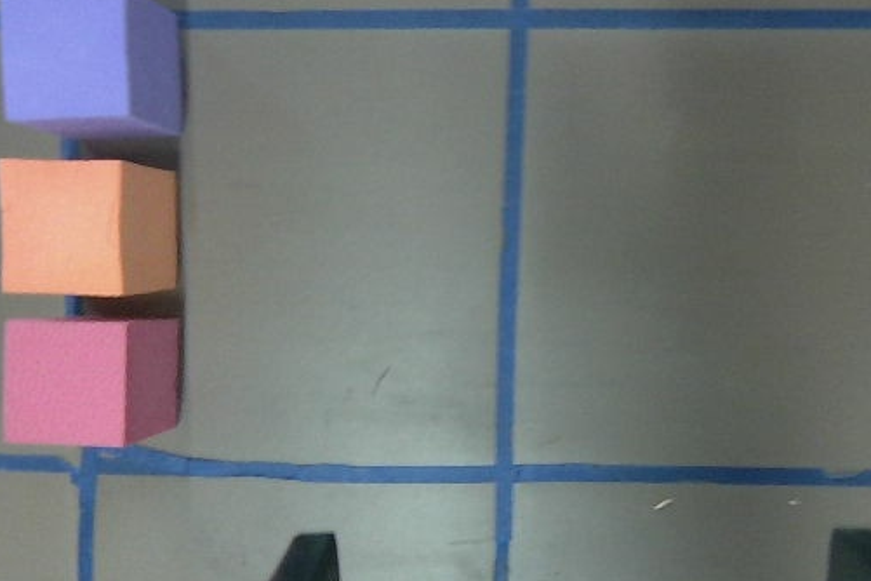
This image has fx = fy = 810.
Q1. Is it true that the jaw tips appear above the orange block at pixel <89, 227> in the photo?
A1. No.

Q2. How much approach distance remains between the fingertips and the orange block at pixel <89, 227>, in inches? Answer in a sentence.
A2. Depth-wise, along the approach, the orange block at pixel <89, 227> lies in front of the fingers by 9.1 inches.

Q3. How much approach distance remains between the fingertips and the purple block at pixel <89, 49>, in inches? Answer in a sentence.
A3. Depth-wise, along the approach, the purple block at pixel <89, 49> lies in front of the fingers by 9.1 inches.

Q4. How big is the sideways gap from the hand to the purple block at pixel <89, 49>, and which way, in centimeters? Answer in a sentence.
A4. The lateral move that lines the hand up with the purple block at pixel <89, 49> is 21.2 centimeters to the left.

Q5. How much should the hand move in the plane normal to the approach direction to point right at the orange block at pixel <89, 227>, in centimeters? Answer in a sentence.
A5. In the end effector's frame, pointing the fingers straight at the orange block at pixel <89, 227> calls for a shift of 22.0 centimeters to the left and 4.8 centimeters up.

